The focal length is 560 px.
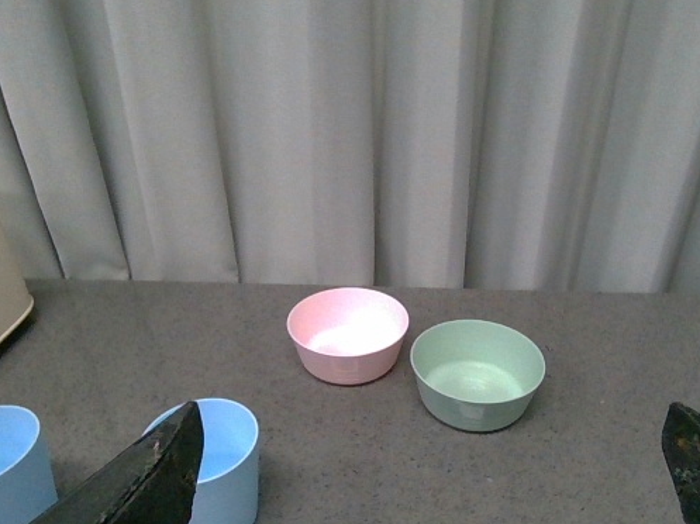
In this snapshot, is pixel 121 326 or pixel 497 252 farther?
pixel 497 252

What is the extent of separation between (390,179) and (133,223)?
0.315m

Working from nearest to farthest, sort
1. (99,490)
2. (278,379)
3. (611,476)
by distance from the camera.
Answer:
(99,490) → (611,476) → (278,379)

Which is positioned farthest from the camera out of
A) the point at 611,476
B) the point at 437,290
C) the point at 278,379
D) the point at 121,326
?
the point at 437,290

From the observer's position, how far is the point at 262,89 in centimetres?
60.8

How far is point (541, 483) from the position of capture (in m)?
0.421

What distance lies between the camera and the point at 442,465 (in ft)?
1.444

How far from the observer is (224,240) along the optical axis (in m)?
0.697

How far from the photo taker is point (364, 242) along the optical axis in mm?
691

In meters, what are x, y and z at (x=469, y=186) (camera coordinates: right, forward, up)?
(0.140, 0.655, 0.088)

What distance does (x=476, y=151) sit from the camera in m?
0.647

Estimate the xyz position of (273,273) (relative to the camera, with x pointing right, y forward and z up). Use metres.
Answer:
(-0.096, 0.722, -0.016)

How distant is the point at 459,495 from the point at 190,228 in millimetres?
438

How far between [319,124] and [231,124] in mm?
104

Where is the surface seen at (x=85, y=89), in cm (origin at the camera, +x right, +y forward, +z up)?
(-28.5, 62.4, 18.5)

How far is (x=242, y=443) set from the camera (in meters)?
0.399

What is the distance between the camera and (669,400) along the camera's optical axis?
1.636 ft

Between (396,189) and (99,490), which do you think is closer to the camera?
(99,490)

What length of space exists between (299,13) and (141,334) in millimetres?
373

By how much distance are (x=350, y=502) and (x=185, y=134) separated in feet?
1.367

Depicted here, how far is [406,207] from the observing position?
675 millimetres

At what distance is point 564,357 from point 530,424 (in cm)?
11.4
